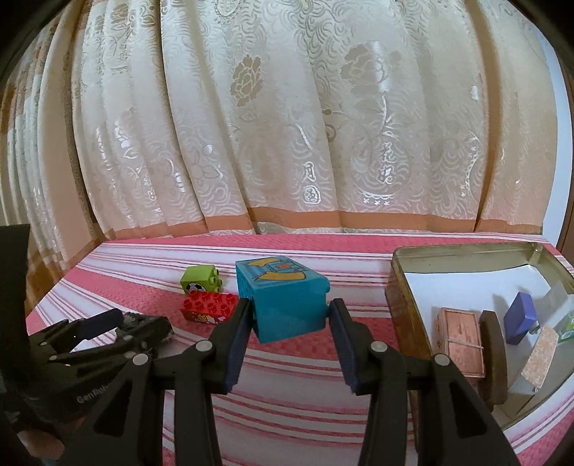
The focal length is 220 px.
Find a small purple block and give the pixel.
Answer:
[520,317]

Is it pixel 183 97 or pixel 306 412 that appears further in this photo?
pixel 183 97

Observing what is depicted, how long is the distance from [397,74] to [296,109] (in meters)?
0.157

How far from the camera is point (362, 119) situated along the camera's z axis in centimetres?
26.5

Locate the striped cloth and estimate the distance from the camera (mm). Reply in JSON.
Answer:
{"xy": [305, 365], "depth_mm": 168}

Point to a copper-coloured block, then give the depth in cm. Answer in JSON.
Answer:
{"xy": [460, 340], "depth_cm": 13.0}

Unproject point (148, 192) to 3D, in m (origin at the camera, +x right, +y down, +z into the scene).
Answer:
(-0.292, -0.114, 0.381)

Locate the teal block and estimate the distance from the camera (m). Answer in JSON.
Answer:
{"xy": [283, 299], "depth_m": 0.102}

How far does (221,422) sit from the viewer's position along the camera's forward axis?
4.81 inches

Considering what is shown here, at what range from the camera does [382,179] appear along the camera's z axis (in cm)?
30.5

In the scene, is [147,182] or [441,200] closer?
[441,200]

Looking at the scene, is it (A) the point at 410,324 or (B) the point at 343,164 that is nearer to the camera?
(A) the point at 410,324

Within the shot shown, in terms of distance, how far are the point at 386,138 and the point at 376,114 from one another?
0.126 feet

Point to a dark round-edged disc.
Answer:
(496, 354)

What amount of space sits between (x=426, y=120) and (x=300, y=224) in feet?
0.877

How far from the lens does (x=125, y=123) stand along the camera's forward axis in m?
0.303

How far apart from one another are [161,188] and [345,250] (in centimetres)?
35.0

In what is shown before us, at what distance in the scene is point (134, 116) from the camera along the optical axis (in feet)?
0.919

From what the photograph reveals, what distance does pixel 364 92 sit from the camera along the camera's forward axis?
0.785ft

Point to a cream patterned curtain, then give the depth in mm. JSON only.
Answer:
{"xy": [287, 125], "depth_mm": 276}

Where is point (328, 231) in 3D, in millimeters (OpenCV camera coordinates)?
(66, -26, 366)

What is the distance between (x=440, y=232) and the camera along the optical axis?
0.330 metres

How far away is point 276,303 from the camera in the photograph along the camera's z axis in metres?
0.101
